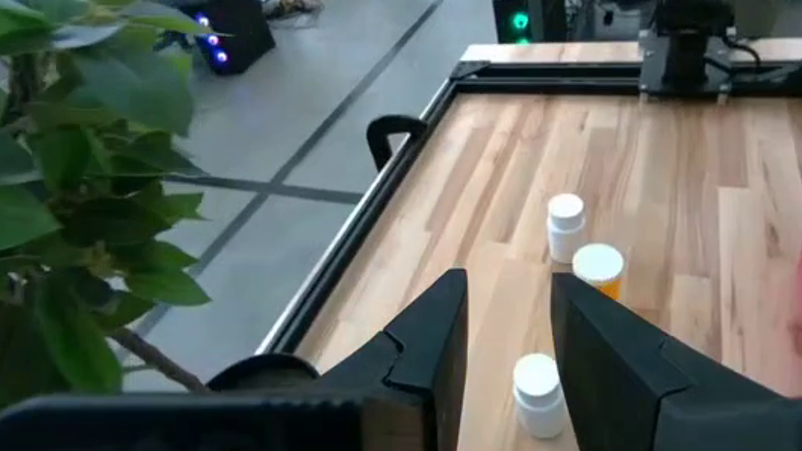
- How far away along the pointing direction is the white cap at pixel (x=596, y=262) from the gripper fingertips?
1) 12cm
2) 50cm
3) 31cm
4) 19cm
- 3) 31cm
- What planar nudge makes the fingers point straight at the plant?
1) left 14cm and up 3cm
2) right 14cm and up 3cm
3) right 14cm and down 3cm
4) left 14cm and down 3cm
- 1) left 14cm and up 3cm
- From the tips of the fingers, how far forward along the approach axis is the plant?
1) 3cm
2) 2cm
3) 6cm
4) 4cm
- 3) 6cm
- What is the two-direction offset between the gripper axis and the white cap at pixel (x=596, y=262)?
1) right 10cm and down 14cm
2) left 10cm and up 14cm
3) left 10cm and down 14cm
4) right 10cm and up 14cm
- 1) right 10cm and down 14cm
